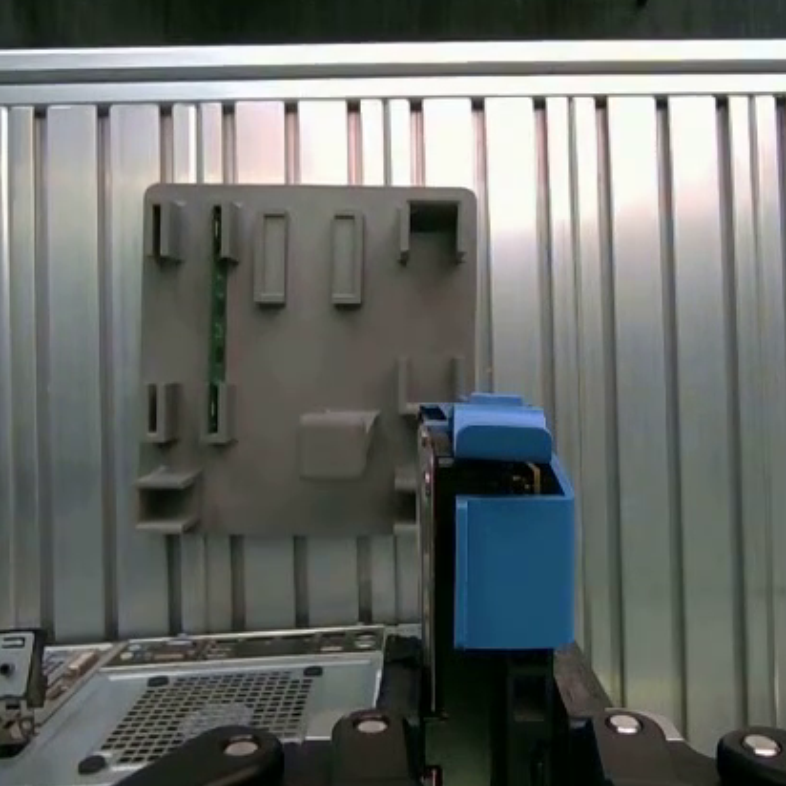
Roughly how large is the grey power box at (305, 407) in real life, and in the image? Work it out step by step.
True size: about 21.3 cm
Endpoints: (302, 532), (311, 187)
Size in pixels = sqrt((311 - 302)^2 + (532 - 187)^2) = 345 px
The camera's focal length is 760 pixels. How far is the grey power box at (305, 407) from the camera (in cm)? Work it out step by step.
Distance from the camera = focal length * true size / size in pixels = 760 * 21.3 / 345 = 46.9 cm
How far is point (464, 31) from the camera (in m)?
1.295
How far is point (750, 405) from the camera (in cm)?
48.3
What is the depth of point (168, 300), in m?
0.462
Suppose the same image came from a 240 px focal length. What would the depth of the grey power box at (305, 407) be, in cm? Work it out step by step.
Distance from the camera = focal length * true size / size in pixels = 240 * 21.3 / 345 = 14.8 cm
